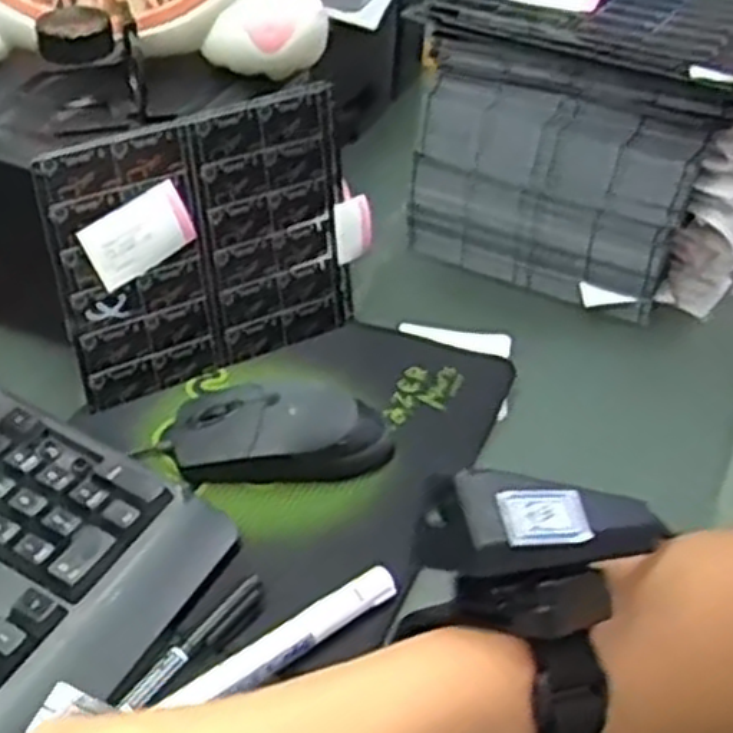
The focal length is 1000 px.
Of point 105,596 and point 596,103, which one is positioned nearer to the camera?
point 105,596

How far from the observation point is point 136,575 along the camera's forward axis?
439 millimetres

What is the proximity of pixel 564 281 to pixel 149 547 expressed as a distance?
0.34m

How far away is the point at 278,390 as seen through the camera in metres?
0.52

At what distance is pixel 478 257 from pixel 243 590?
0.33m

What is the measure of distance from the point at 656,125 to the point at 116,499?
0.37 m

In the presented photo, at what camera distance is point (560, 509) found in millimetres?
292

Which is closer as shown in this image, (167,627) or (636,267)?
(167,627)

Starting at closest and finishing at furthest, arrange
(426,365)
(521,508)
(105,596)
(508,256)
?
(521,508) → (105,596) → (426,365) → (508,256)

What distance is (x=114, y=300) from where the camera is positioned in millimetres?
530

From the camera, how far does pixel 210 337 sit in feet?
1.88

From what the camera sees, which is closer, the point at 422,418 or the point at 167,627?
the point at 167,627

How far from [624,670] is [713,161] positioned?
0.38 meters

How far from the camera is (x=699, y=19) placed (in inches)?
24.98

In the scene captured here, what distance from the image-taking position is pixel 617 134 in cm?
60.6

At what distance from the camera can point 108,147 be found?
1.635 feet

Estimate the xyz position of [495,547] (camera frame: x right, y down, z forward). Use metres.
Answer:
(0.035, 0.050, 0.275)

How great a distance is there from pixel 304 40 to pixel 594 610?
0.40m

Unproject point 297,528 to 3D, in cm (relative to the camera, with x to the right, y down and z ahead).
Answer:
(-3.4, 8.0, 49.0)

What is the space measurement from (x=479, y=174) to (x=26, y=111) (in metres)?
0.28

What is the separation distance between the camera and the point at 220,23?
1.895 ft

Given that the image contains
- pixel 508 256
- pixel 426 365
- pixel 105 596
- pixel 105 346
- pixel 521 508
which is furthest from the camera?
pixel 508 256

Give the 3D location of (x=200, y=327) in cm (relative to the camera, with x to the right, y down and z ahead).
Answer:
(-9.5, -2.2, 56.7)
